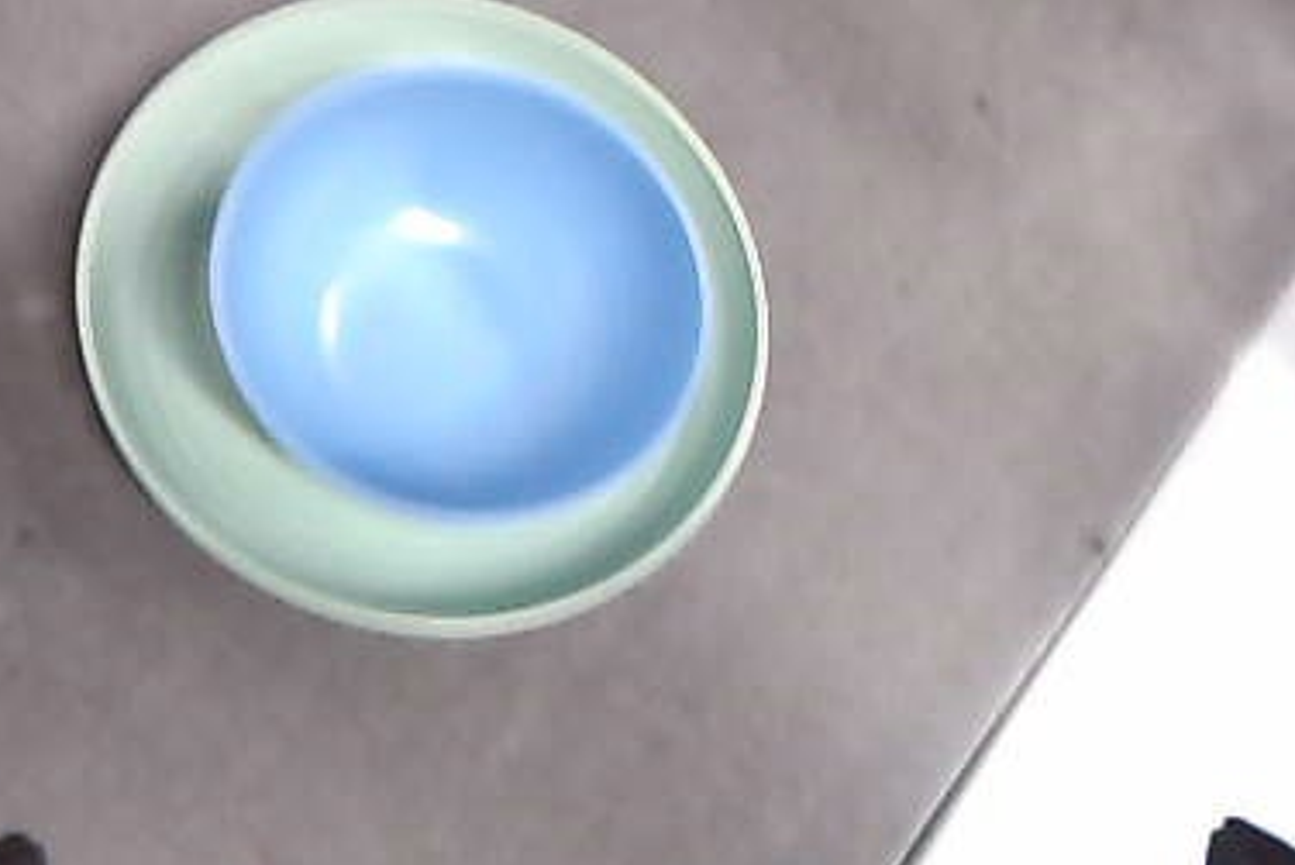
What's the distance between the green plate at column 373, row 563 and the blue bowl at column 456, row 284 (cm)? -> about 10 cm
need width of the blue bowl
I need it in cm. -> about 14 cm
